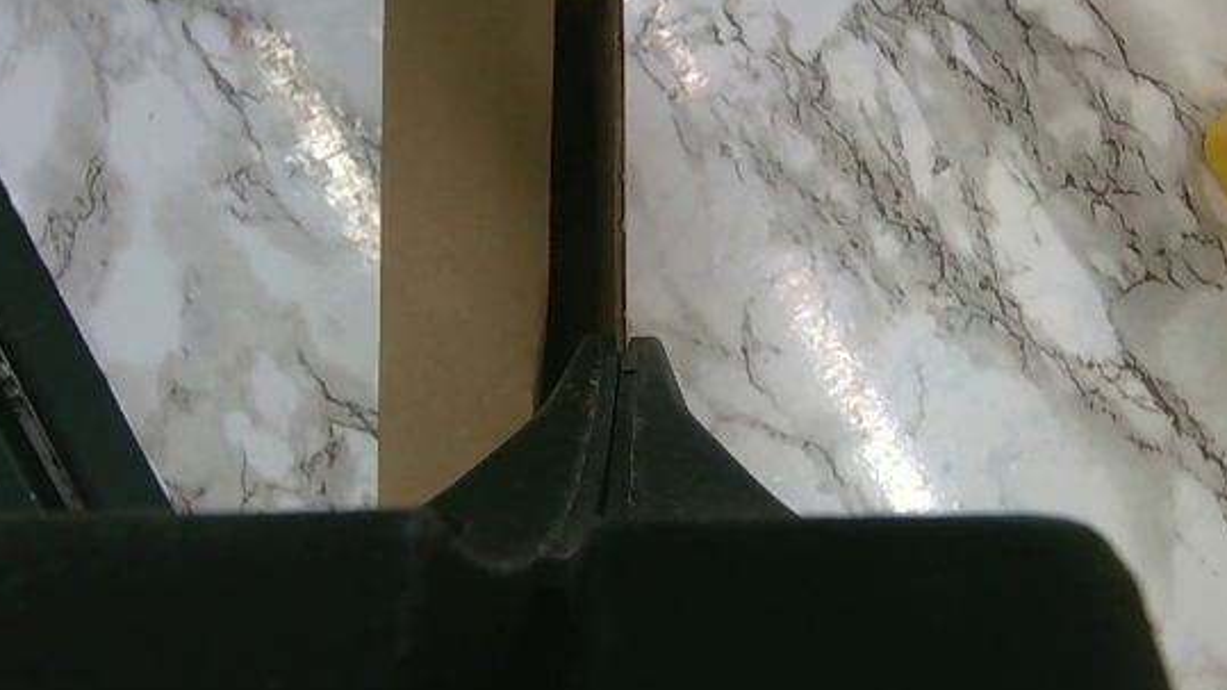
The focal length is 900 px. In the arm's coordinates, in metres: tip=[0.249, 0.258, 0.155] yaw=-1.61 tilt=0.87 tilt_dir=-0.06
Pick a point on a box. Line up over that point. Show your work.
Box: pixel (501, 67)
Spot straight below the gripper: (630, 298)
Offset right in the image ≈ -0.022 m
Offset up in the image ≈ 0.050 m
Image right, in the arm's axes = (cos(yaw), sin(yaw)) = (cos(-1.61), sin(-1.61)) = (-0.039, -0.999)
Image up, in the arm's axes = (-sin(yaw), cos(yaw)) = (0.999, -0.039)
Move = offset right × image right + offset up × image up = -0.022 × (-0.039, -0.999) + 0.050 × (0.999, -0.039) = (0.051, 0.020) m
Target = tip + move = (0.249, 0.258) + (0.051, 0.020) = (0.300, 0.278) m
Length of the move = √(0.051² + 0.020²) = 0.055 m
Lined up before moving (within 0.02 m)? 0.055 ≥ 0.02, so no
